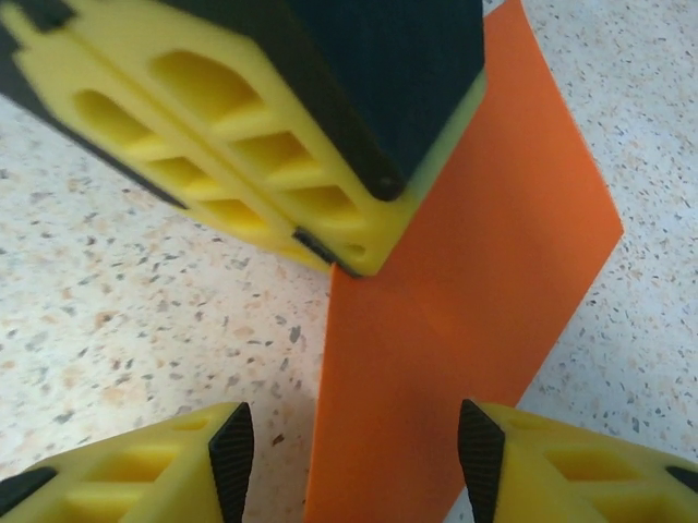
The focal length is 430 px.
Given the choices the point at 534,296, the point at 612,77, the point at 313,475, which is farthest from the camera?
the point at 612,77

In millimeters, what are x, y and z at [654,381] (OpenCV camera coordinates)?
(114, 43, 158)

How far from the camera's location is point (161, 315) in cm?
11.8

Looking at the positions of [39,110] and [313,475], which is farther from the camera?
[313,475]

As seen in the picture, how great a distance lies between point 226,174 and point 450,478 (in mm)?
108

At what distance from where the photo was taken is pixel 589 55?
0.217 m

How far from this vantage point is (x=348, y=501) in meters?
0.105

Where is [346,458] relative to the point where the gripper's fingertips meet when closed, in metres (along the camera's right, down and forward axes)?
(-0.002, 0.012, 0.010)

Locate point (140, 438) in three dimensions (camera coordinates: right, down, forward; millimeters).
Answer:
(-36, 29, 72)

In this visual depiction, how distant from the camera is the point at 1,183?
118mm

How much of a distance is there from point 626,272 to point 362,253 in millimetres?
149

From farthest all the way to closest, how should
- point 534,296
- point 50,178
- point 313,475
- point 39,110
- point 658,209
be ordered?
point 658,209, point 534,296, point 50,178, point 313,475, point 39,110

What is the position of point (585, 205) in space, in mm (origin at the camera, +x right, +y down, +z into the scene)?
(92, -24, 167)

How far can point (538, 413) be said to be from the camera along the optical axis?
140mm

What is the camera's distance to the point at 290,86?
39mm

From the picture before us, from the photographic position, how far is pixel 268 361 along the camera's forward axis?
12.2 centimetres

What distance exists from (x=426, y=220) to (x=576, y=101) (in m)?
0.137

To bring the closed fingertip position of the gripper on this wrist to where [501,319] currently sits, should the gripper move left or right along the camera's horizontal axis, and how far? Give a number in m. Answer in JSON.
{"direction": "right", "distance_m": 0.046}

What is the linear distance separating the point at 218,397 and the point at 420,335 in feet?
0.187

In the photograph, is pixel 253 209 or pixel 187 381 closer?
pixel 253 209

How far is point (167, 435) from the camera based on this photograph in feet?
0.240

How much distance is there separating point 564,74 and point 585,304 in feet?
0.385

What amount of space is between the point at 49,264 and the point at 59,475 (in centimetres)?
7.3

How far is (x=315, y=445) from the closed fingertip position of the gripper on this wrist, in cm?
1.3

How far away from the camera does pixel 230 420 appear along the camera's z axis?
79 mm

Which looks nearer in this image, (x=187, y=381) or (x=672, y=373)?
(x=187, y=381)

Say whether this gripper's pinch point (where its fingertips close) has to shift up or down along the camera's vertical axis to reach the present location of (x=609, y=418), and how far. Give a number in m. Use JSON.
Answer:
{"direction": "down", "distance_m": 0.019}
